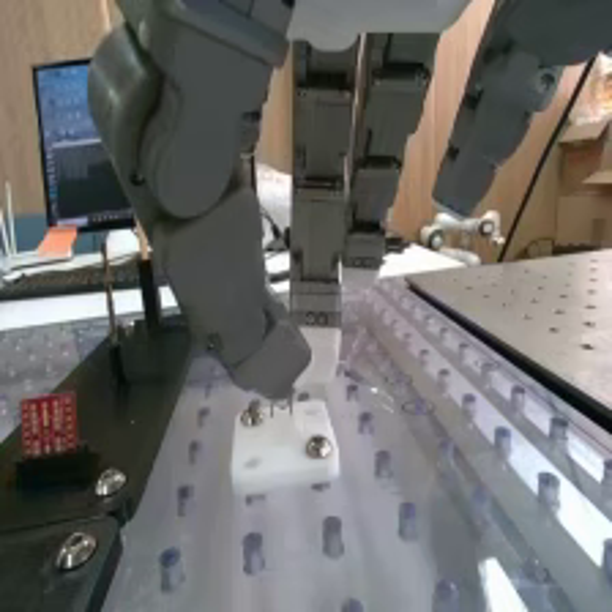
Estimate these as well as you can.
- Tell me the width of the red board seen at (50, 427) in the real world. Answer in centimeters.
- 1.9 centimeters
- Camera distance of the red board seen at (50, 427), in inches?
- 5.5 inches
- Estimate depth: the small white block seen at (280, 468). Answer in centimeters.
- 13.2 centimeters
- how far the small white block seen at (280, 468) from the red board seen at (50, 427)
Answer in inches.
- 3.5 inches
